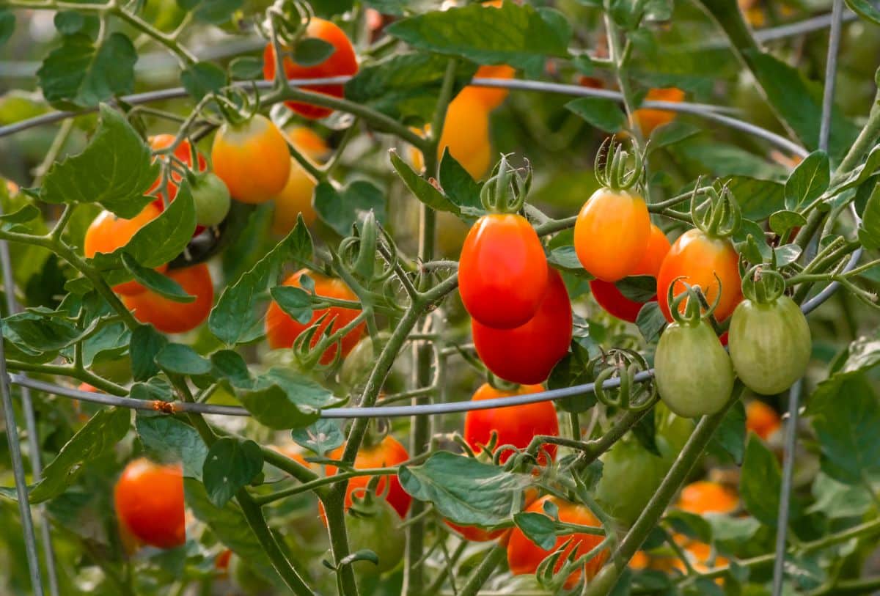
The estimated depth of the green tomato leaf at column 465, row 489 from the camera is 65.9 cm.
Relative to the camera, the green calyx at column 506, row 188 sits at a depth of 65.9 cm.
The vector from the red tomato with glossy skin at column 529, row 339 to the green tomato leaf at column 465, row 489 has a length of 7.4 cm.
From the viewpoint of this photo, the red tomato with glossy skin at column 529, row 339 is 70.2 cm away.
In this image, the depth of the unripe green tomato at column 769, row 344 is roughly 63.7 cm.
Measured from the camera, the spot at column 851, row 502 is 95.7 cm away.
